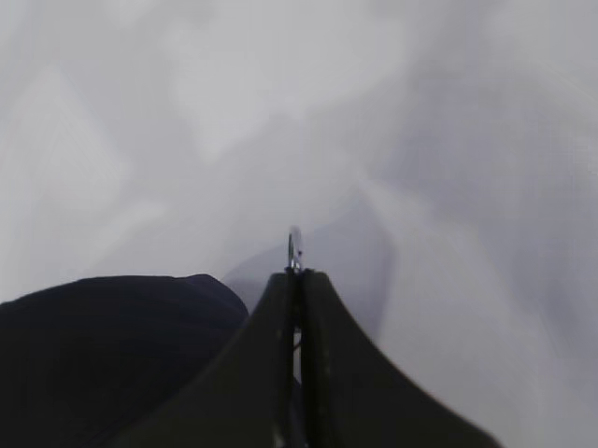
| pixel (x=34, y=176) z-depth | 43.3 cm |
| viewer distance to pixel (x=286, y=214) | 33.4 cm |
| pixel (x=352, y=343) or pixel (x=317, y=161) in front | pixel (x=352, y=343) |
| distance from pixel (x=352, y=343) to pixel (x=172, y=247) | 29.4 cm |
| farther of pixel (x=95, y=121) and pixel (x=172, y=247) | pixel (x=95, y=121) |
